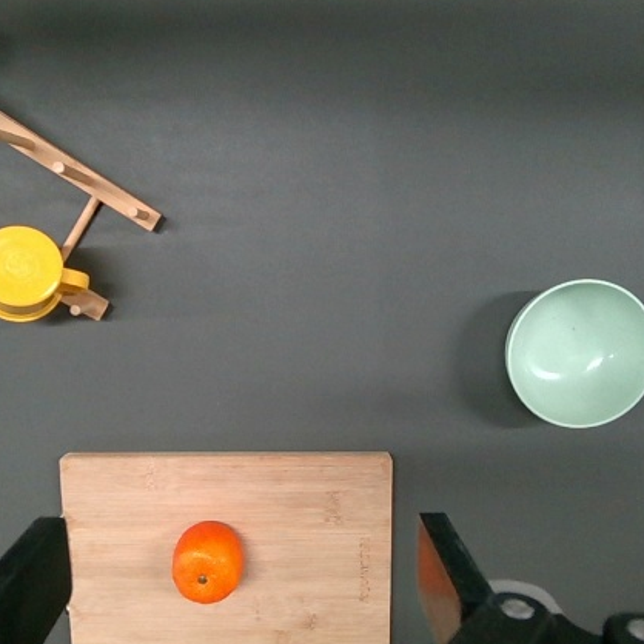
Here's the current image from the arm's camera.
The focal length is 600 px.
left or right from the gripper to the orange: Left
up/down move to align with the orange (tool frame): 18.2cm down
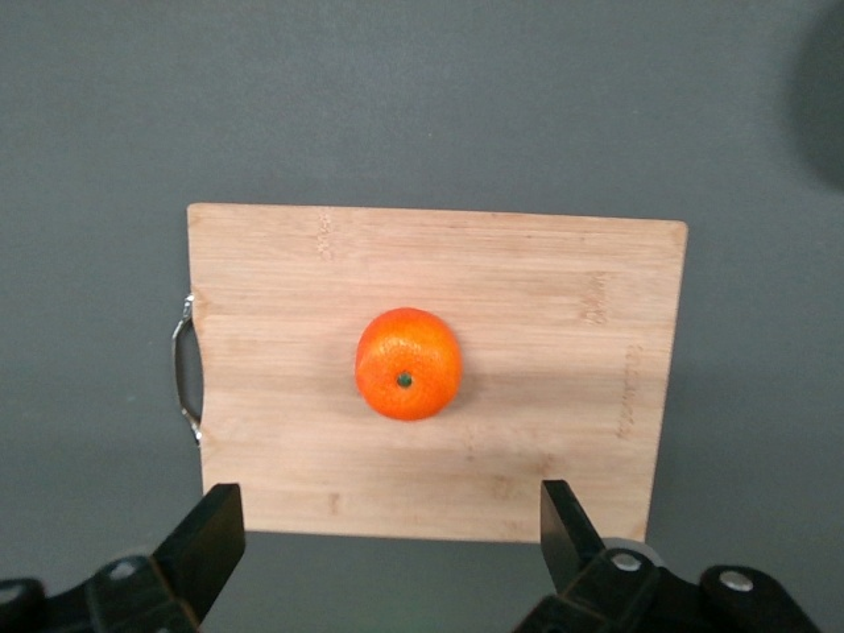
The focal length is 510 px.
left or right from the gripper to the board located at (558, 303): Right
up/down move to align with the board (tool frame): 5.8cm up
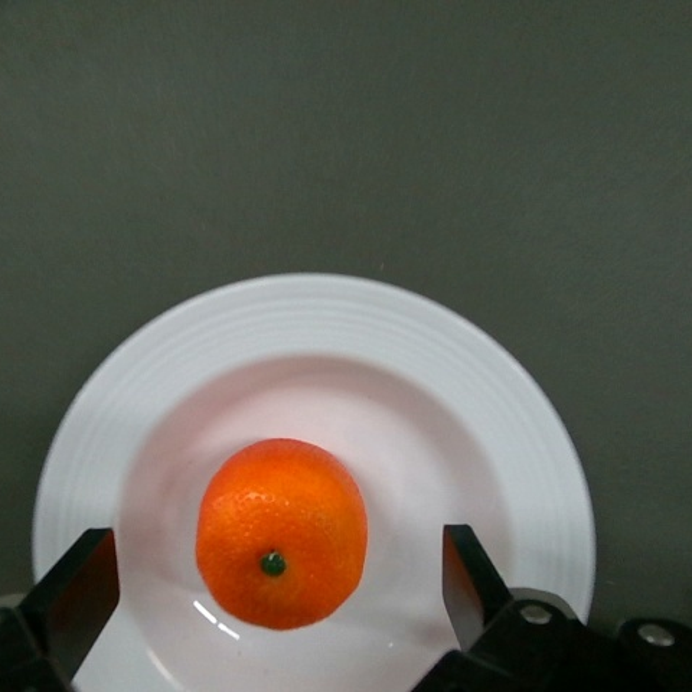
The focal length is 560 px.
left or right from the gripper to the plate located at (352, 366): Right
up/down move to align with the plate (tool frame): 5.1cm up
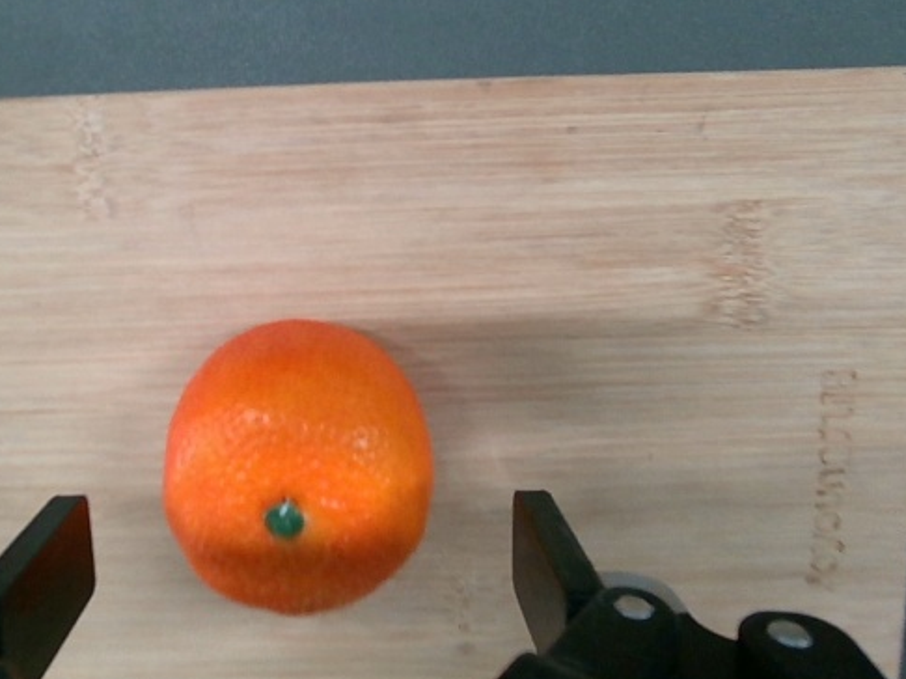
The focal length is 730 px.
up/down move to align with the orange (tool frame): 1.8cm up
